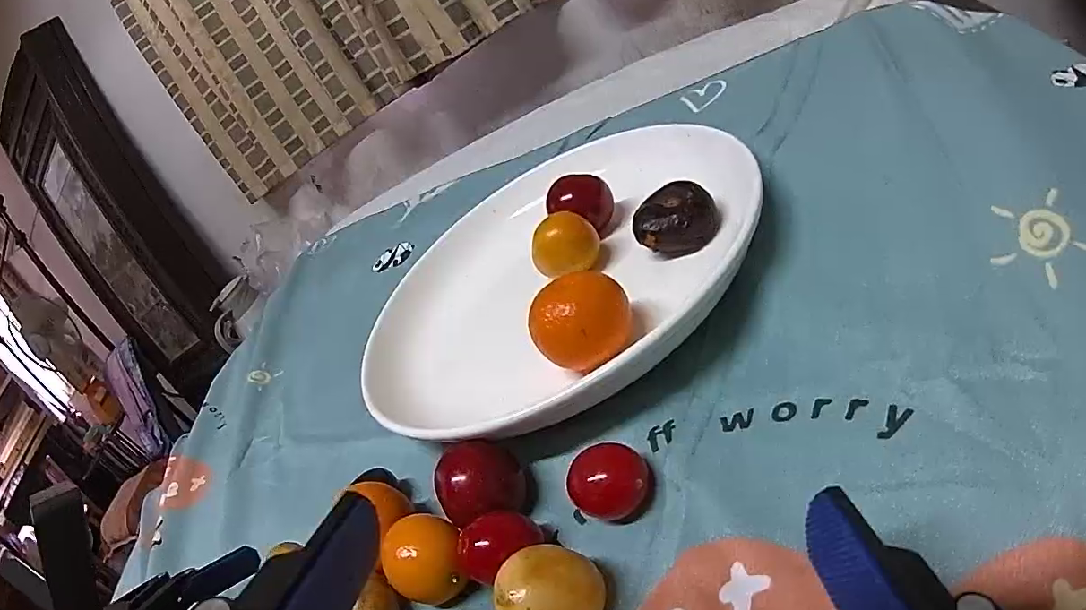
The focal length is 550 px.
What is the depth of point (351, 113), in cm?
99.9
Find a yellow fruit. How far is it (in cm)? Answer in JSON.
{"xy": [551, 593], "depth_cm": 15.5}
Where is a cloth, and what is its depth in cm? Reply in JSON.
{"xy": [1004, 310], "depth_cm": 15.1}
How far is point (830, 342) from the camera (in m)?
0.198
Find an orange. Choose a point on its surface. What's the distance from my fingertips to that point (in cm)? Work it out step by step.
Where the fingertips would meet: at (601, 494), depth ≈ 12.9 cm
Orange: at (581, 310), depth ≈ 23.1 cm
Ahead = object depth - fingertip depth = 23.1 - 12.9 = 10.2 cm
Right of the fingertips ≈ -0.7 cm
Down from the fingertips ≈ -5.0 cm
Straight-line distance = √(ahead² + right² + down²) = √(10.2² + (-0.7)² + (-5.0)²) = 11.4 cm
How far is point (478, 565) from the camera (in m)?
0.188
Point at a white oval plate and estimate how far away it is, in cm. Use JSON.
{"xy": [452, 366], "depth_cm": 32.3}
